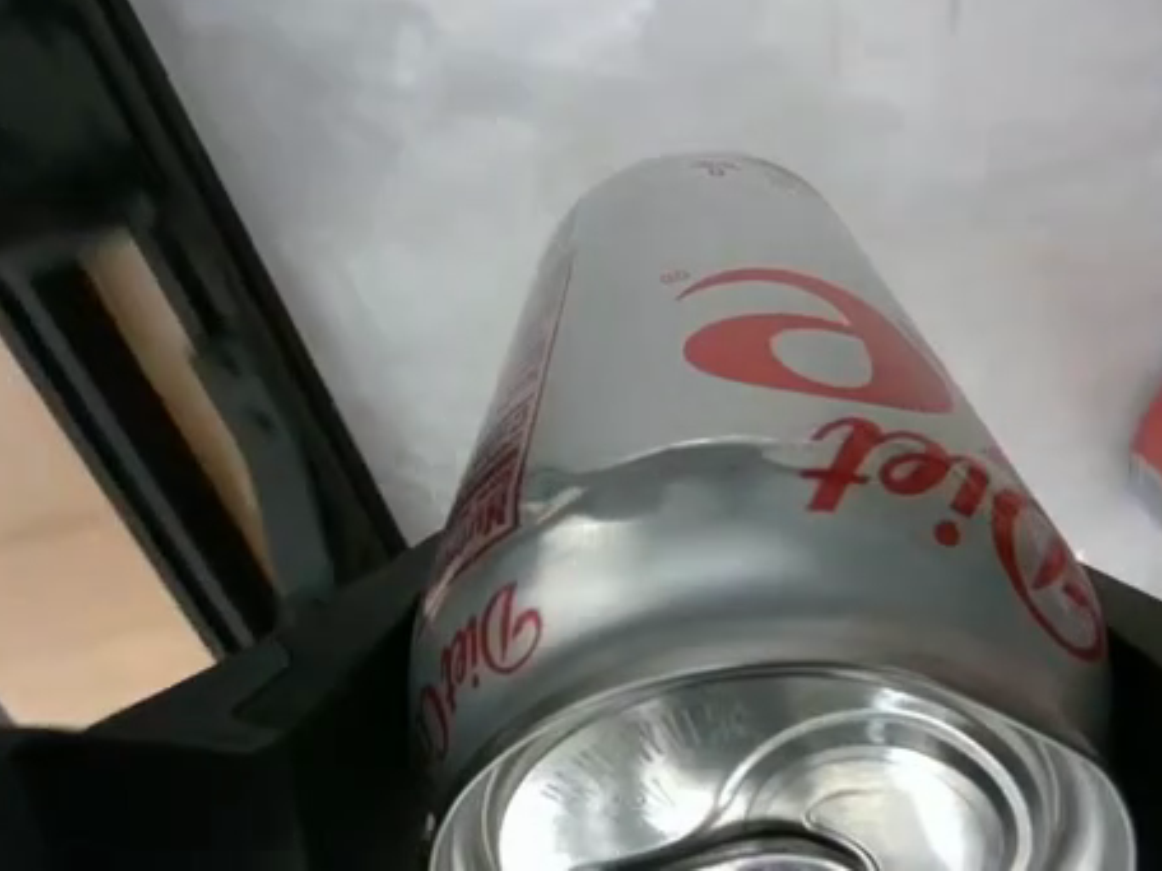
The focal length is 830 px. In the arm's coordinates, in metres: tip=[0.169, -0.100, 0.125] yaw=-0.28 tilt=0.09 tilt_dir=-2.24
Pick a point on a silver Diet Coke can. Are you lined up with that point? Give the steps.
Silver Diet Coke can: at (763, 632)
Going straight down, the gripper lands at: (679, 287)
Offset right in the image ≈ 0.001 m
Offset up in the image ≈ 0.024 m, after correcting for the viewing angle (in raw pixels, the point is below the landing spot)
Image right, in the arm's axes = (cos(yaw), sin(yaw)) = (cos(-0.28), sin(-0.28)) = (0.961, -0.276)
Image up, in the arm's axes = (-sin(yaw), cos(yaw)) = (0.276, 0.961)
Move = offset right * image right + offset up * image up = 0.001 * (0.961, -0.276) + 0.024 * (0.276, 0.961) = (0.008, 0.023) m
Target = tip + move = (0.169, -0.100) + (0.008, 0.023) = (0.177, -0.077) m
Distance to move = sqrt(0.008^2 + 0.023^2) = 0.024 m
Lined up (within 0.02 m)? 0.024 >= 0.02, so no
